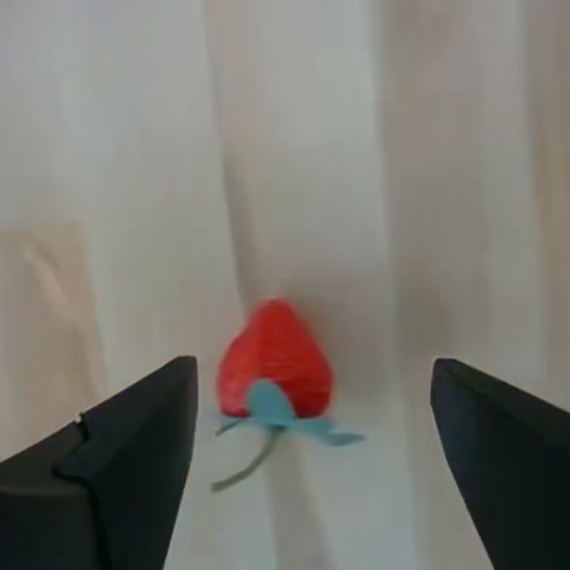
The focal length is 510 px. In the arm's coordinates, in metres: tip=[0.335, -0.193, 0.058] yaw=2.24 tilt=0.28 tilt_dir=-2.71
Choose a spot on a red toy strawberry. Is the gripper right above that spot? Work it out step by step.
Red toy strawberry: pixel (274, 357)
Where the gripper would land: (300, 352)
Gap right in the picture ≈ -0.007 m
Gap up in the picture ≈ -0.001 m
Picture right, in the arm's axes = (cos(yaw), sin(yaw)) = (cos(2.24), sin(2.24)) = (-0.620, 0.784)
Picture up, in the arm's axes = (-sin(yaw), cos(yaw)) = (-0.784, -0.620)
Move = gap right · picture right + gap up · picture up = -0.007 · (-0.620, 0.784) + (-0.001) · (-0.784, -0.620) = (0.005, -0.005) m
Goal = tip + move = (0.335, -0.193) + (0.005, -0.005) = (0.340, -0.198) m
Length of the move = √(0.005² + (-0.005)²) = 0.007 m
Lined up (within 0.02 m)? 0.007 < 0.02, so yes
